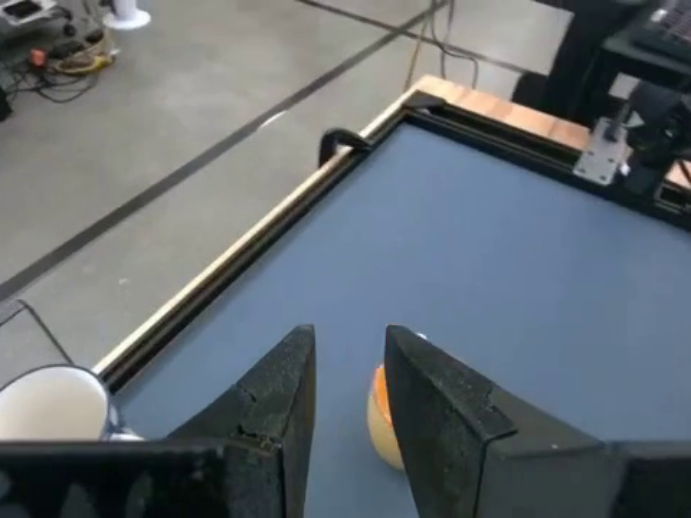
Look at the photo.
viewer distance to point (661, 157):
0.66 m
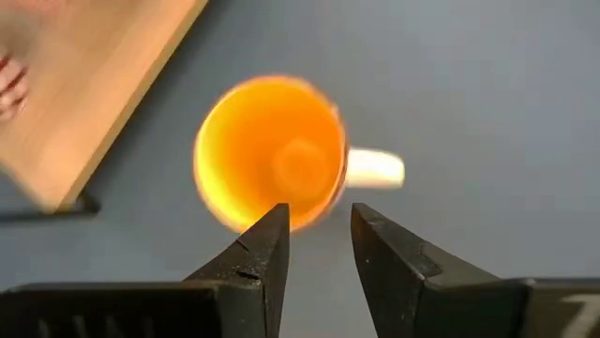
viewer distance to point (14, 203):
0.36 m
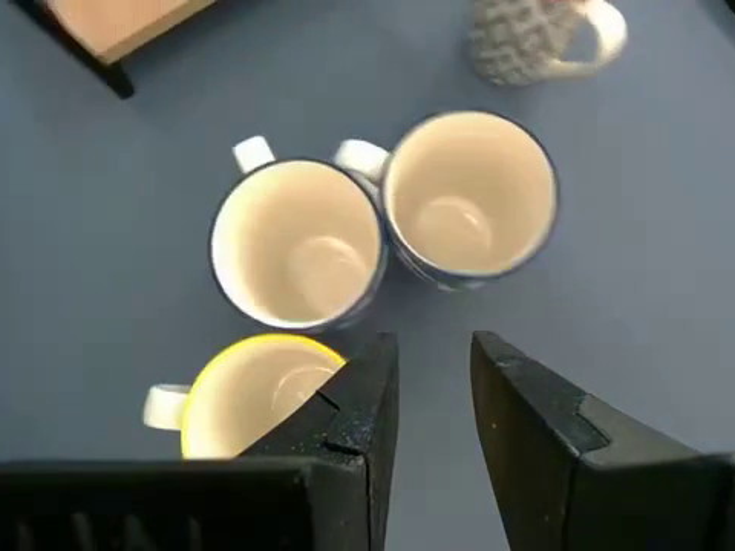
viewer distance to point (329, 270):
0.33 m
